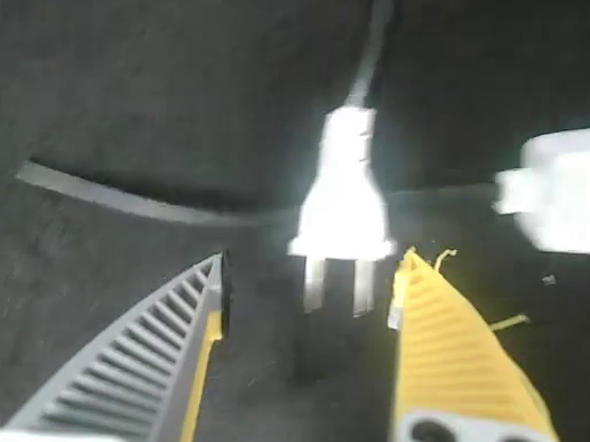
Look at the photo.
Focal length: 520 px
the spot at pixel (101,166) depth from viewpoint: 0.144m.
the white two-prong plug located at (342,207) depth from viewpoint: 0.143m.
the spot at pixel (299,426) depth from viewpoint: 0.184m.
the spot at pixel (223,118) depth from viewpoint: 0.140m.
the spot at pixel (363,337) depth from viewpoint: 0.170m.
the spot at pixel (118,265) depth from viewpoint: 0.157m.
